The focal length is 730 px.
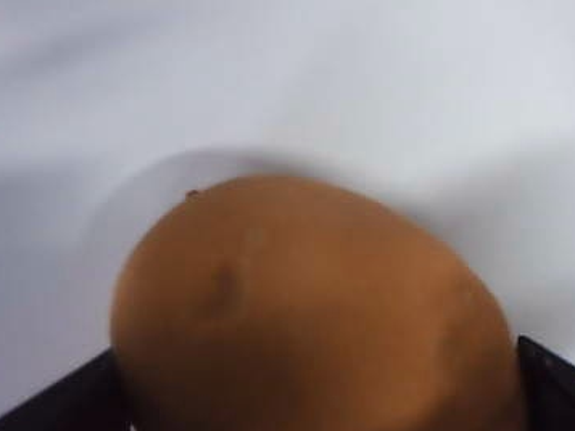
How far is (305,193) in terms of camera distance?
0.433 feet

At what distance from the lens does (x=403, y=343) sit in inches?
4.41

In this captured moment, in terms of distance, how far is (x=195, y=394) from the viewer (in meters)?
0.113

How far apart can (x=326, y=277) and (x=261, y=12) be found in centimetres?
8.2

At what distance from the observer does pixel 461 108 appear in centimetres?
16.4

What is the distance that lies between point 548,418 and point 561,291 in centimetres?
5.9

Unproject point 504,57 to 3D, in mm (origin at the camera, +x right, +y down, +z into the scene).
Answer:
(49, -36, 164)

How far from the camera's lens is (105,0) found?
17.4 cm

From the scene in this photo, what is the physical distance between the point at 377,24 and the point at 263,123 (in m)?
0.034

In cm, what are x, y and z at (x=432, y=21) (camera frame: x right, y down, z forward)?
(3.3, -4.4, 16.5)

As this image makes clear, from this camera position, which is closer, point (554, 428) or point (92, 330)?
point (554, 428)

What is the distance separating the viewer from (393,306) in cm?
11.5

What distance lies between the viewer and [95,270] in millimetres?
167

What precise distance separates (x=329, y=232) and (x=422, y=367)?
2.7 cm

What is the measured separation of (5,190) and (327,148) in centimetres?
7.3

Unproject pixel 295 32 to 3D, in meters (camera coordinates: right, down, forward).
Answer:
(0.002, -0.042, 0.168)

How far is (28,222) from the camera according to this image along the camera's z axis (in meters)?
0.169

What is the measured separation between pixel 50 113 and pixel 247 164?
46 millimetres

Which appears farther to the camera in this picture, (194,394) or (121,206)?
(121,206)

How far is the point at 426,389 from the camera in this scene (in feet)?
0.360
